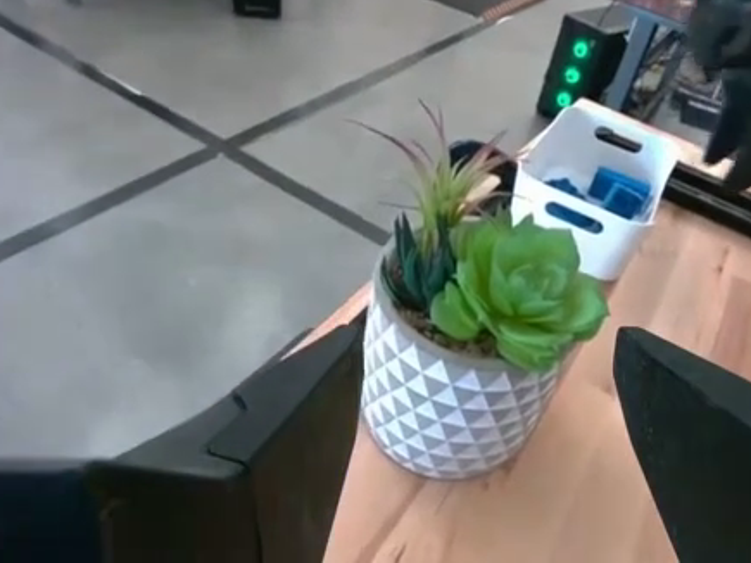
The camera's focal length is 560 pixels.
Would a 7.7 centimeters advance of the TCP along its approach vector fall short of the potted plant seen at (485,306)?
Yes

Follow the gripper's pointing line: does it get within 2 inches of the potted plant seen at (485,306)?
No

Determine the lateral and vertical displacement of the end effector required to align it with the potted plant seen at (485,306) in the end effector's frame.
0.8 centimeters to the right; 6.7 centimeters down

